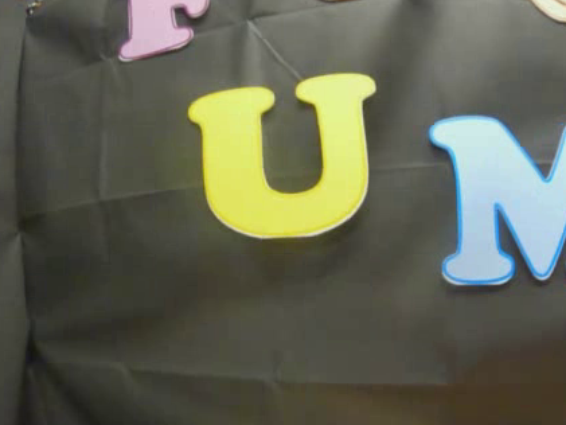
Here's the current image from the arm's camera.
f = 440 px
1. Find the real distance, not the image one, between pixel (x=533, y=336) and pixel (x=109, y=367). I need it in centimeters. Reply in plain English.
Measured point to point, pixel (x=533, y=336) and pixel (x=109, y=367) are 49.7cm apart.
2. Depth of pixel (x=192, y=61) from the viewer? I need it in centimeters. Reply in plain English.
Pixel (x=192, y=61) lies at roughly 49.5cm from the camera.
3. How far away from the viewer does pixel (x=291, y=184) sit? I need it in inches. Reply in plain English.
Pixel (x=291, y=184) has a depth from the camera of 17.4in.
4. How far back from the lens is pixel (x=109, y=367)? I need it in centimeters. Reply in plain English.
The z-distance from the camera to pixel (x=109, y=367) is 47.4cm.
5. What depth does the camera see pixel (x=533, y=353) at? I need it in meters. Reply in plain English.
Pixel (x=533, y=353) lies at roughly 0.364m from the camera.
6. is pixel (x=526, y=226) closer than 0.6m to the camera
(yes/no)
yes
